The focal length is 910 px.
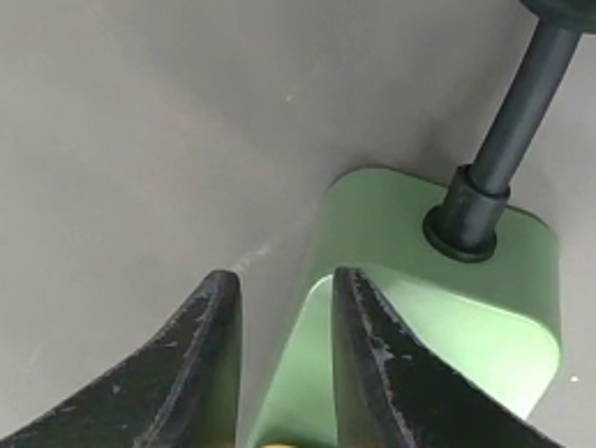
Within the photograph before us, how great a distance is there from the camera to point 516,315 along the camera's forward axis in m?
0.15

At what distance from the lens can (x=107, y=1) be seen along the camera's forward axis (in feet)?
0.52

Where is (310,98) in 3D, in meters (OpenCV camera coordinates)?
(0.002, -0.023, 0.162)

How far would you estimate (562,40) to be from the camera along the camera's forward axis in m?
0.13

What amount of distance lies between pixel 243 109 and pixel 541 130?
0.176ft

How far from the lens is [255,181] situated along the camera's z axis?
0.575 feet

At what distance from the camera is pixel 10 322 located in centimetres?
21.0

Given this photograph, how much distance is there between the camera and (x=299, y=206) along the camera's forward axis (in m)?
0.18

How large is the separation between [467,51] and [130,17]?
0.06 metres

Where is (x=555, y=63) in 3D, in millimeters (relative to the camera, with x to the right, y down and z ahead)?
(39, -24, 135)

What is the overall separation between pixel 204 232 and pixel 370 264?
0.160 feet

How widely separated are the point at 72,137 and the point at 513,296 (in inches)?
3.47

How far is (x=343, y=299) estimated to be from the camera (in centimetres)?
13.3

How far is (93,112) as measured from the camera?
0.563 feet

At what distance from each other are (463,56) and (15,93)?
0.277ft

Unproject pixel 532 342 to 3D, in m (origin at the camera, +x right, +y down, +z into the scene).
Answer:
(0.039, 0.019, 0.150)

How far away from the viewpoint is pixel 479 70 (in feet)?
0.50
